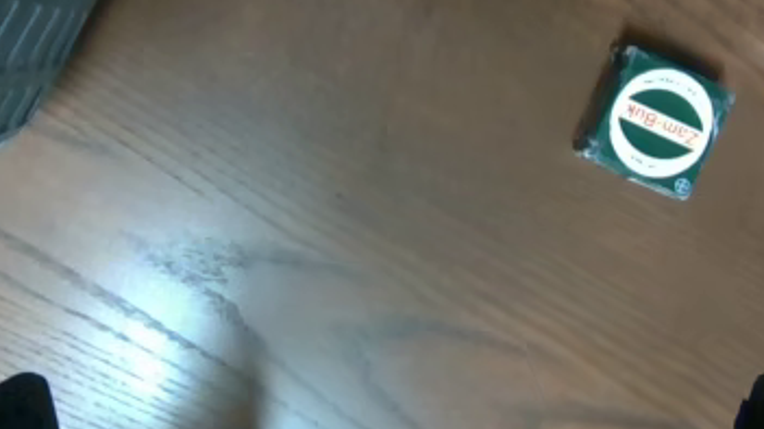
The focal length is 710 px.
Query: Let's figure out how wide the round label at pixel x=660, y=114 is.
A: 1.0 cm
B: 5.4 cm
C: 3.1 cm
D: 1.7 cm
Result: B
